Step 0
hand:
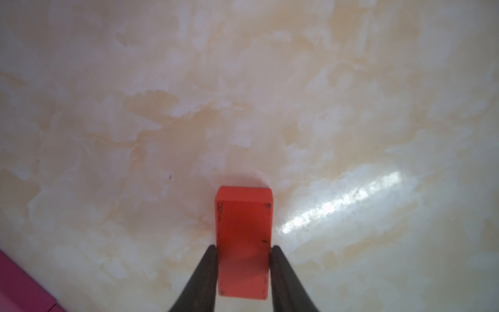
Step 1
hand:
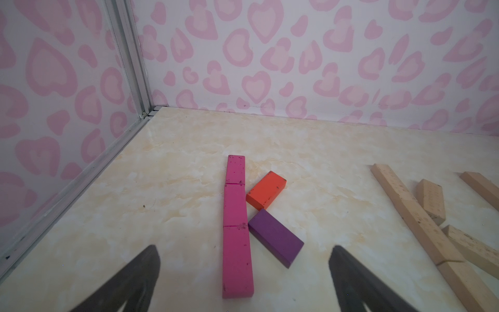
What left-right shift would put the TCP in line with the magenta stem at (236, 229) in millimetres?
About 9 mm to the left, I think.

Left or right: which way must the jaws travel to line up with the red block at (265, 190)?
The answer is right.

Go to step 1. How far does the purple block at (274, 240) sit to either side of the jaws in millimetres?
About 33 mm to the right, I think.

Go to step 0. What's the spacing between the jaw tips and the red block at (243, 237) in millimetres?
The gap is 14 mm.

